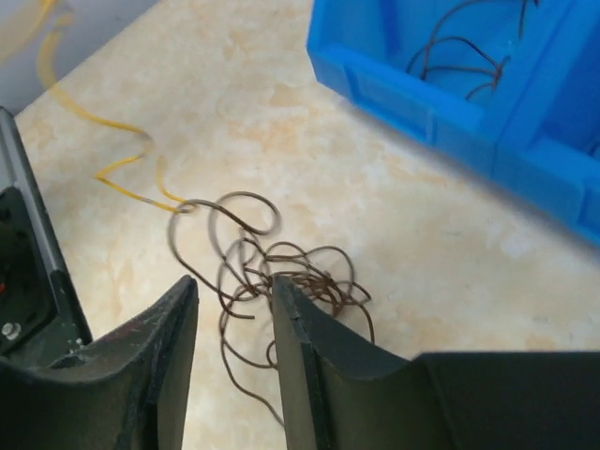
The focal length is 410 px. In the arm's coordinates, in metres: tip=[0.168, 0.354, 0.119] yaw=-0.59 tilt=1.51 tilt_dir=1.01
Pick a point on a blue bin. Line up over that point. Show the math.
Blue bin: at (527, 130)
Where the gripper would land: (310, 368)
Offset right in the picture ≈ 0.126 m
Offset up in the picture ≈ 0.071 m
Picture right, in the arm's axes = (cos(yaw), sin(yaw)) = (cos(-0.59), sin(-0.59)) = (0.831, -0.556)
Picture up, in the arm's axes = (-sin(yaw), cos(yaw)) = (0.556, 0.831)
Move = offset right × picture right + offset up × picture up = 0.126 × (0.831, -0.556) + 0.071 × (0.556, 0.831) = (0.144, -0.011) m
Goal = tip + move = (0.168, 0.354) + (0.144, -0.011) = (0.312, 0.343) m
Distance to move = √(0.144² + (-0.011)²) = 0.144 m
Lined up to begin with (within 0.02 m)? 0.144 ≥ 0.02, so no
